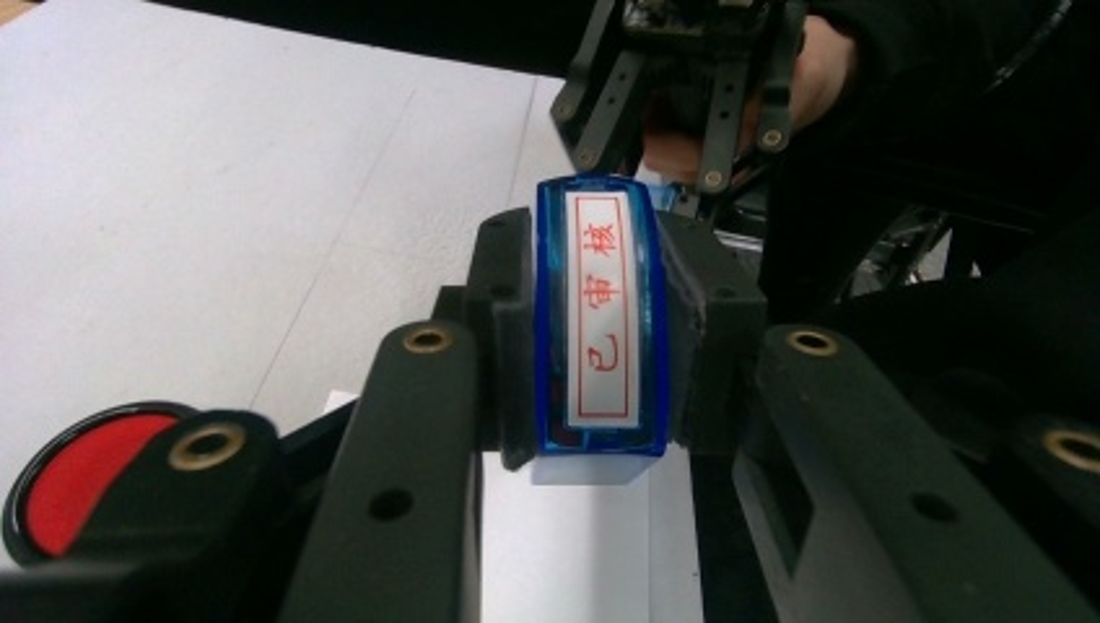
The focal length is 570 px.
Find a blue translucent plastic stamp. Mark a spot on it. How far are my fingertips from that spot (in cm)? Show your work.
Where the fingertips would meet: pixel (574, 287), depth ≈ 10.8 cm
Blue translucent plastic stamp: pixel (600, 336), depth ≈ 9.4 cm
Forward = object depth - fingertip depth = 9.4 - 10.8 = -1.4 cm
Right of the fingertips ≈ 0.4 cm
Down from the fingertips ≈ 0.9 cm
Total distance = sqrt(forward^2 + right^2 + down^2) = sqrt((-1.4)^2 + 0.4^2 + 0.9^2) = 1.7 cm
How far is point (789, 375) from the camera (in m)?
0.071
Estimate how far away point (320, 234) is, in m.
0.323
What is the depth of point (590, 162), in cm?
18.6
